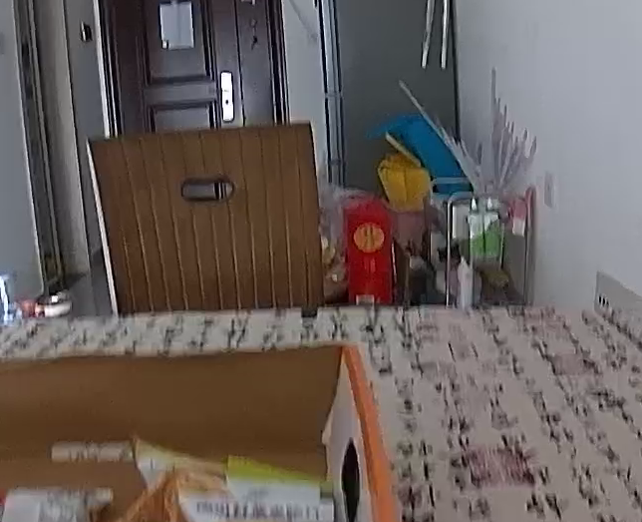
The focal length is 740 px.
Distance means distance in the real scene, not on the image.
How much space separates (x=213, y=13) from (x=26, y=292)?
2.321m

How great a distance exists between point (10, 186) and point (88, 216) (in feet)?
3.124

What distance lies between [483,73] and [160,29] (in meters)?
2.732

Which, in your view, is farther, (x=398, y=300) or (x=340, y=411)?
(x=398, y=300)

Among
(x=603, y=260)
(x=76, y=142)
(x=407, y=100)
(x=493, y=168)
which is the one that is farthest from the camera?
(x=76, y=142)

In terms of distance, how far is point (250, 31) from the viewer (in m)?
4.661

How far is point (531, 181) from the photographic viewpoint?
2092 mm

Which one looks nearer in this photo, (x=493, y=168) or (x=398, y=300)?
(x=398, y=300)

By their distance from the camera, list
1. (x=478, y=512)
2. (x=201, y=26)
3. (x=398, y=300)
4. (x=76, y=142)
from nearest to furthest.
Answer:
(x=478, y=512), (x=398, y=300), (x=76, y=142), (x=201, y=26)

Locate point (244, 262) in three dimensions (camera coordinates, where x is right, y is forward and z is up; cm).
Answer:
(-13.1, 128.1, -0.3)

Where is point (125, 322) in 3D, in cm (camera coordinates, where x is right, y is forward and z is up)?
(-19.5, 72.5, -6.0)

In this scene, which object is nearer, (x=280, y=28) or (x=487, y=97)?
(x=487, y=97)

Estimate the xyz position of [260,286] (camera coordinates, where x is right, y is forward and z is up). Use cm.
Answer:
(-10.4, 129.1, -4.5)

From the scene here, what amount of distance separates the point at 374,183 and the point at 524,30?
1176 mm

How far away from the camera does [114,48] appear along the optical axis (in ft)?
15.197

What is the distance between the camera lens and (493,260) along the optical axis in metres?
2.020

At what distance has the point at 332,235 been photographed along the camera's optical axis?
6.531 feet

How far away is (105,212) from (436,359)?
0.773m

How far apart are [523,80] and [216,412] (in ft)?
6.255

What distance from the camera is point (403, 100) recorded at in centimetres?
306.8

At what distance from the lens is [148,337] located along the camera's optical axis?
677 mm

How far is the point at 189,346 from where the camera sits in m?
0.649

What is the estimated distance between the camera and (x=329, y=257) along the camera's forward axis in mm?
1952
